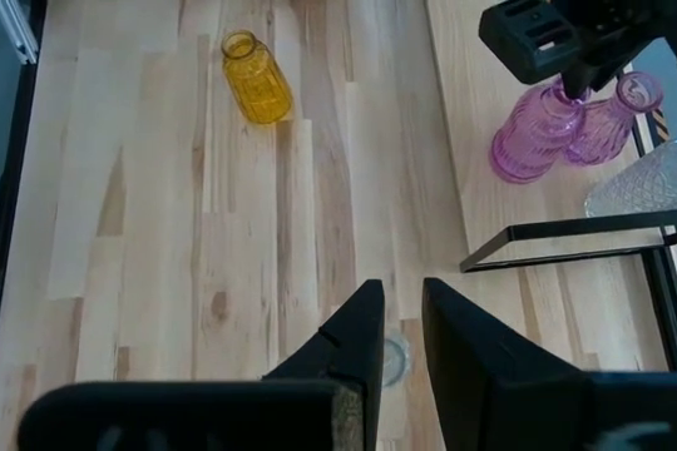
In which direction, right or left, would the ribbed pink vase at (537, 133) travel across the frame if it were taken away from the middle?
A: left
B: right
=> B
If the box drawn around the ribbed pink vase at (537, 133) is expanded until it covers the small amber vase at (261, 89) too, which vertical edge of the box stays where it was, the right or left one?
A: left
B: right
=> B
